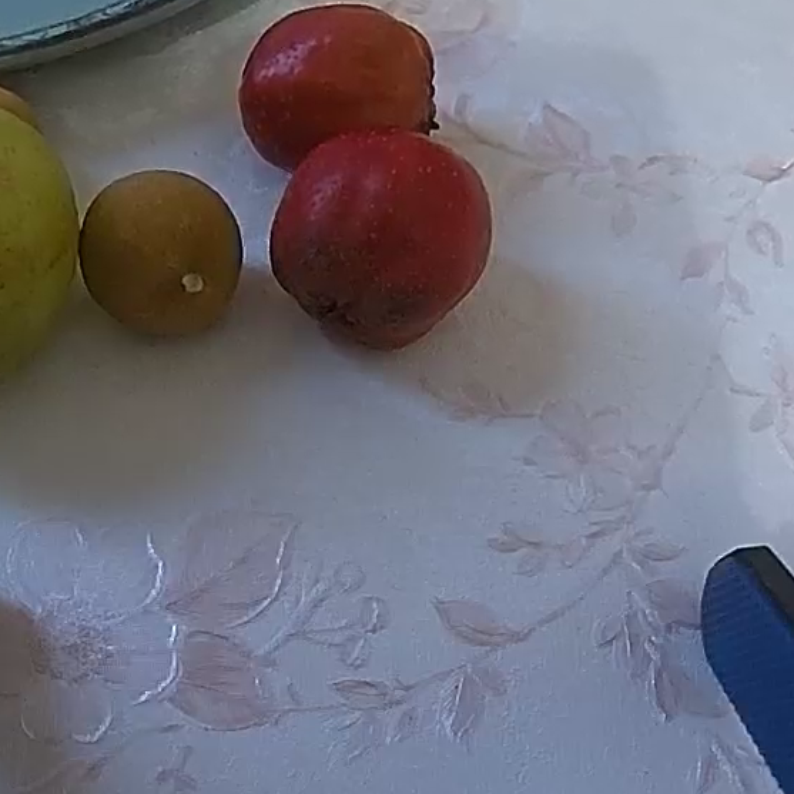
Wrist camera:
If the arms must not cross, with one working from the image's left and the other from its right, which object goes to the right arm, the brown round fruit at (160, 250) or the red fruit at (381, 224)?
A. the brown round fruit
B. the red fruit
B
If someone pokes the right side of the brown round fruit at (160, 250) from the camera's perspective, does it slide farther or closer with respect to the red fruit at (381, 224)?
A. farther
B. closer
A
